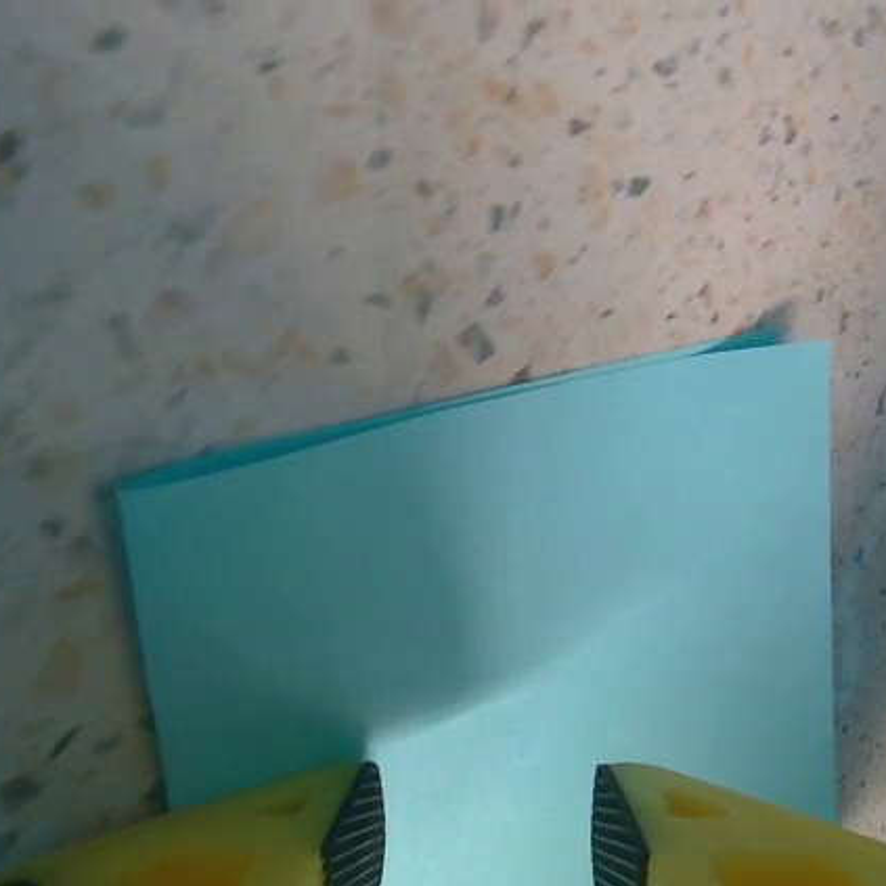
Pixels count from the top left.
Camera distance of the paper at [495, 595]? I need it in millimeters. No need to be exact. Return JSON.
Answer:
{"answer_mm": 98}
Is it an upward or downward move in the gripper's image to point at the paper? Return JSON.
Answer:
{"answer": "up"}
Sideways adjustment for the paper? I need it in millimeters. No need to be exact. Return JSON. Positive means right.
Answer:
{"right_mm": 1}
